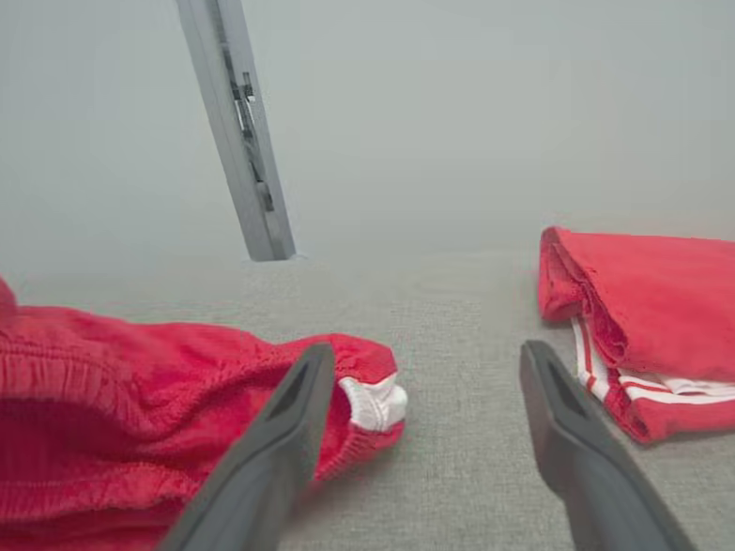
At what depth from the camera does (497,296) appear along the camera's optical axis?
1.110 feet

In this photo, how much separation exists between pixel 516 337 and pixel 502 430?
0.266 feet

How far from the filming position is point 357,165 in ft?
2.207

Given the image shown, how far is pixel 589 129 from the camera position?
602mm

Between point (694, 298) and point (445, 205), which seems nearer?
point (694, 298)

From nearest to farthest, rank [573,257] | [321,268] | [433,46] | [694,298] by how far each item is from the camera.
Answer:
[694,298], [573,257], [321,268], [433,46]

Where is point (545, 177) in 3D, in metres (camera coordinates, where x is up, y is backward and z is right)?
(0.139, -0.642, 0.255)

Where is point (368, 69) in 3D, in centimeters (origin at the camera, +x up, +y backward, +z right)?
(26.7, -60.8, 0.2)

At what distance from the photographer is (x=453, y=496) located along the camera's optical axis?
0.627 ft

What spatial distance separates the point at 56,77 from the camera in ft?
2.137

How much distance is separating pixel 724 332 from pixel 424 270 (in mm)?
218

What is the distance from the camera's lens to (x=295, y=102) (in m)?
0.642

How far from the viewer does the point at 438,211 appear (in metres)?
0.690

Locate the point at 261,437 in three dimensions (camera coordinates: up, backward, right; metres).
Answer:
(-0.028, -0.081, -0.018)

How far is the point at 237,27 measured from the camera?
605 millimetres

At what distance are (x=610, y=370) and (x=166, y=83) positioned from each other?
0.644 metres

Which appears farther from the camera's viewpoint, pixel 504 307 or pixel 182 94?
pixel 182 94

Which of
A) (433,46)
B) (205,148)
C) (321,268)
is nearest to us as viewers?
(321,268)

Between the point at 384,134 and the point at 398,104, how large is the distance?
4.5 cm

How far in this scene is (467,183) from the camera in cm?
66.2

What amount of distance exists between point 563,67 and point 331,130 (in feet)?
1.043

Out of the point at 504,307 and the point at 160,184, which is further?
the point at 160,184

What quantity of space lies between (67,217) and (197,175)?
0.752ft
